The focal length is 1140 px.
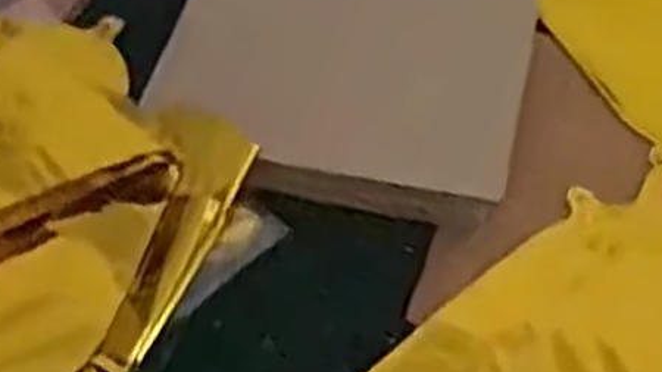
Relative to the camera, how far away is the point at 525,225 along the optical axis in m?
0.638

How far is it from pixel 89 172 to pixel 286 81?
136mm

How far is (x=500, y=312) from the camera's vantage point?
0.594 m

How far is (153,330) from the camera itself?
1.904 ft

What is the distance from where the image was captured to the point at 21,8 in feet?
2.339

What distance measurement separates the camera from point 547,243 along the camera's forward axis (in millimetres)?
623

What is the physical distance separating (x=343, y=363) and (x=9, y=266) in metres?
0.184

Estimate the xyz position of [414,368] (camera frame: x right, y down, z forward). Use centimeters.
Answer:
(4.2, 9.2, 57.7)

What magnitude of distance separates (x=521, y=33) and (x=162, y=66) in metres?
0.214

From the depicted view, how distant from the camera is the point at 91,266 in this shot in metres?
0.593

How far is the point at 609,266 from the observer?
607 mm

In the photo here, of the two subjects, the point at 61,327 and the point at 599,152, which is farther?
the point at 599,152

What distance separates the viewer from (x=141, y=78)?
66.5 cm

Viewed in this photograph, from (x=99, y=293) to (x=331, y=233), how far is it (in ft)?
0.431

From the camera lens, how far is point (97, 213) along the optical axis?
0.606 metres

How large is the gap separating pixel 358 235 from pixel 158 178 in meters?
0.114

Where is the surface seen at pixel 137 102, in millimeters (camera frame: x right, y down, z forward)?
(-110, -48, 650)

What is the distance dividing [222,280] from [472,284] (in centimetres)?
13.2

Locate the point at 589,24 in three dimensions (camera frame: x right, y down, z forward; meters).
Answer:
(0.166, -0.105, 0.765)

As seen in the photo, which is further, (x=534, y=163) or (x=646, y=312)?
(x=534, y=163)

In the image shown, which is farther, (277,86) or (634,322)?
(277,86)
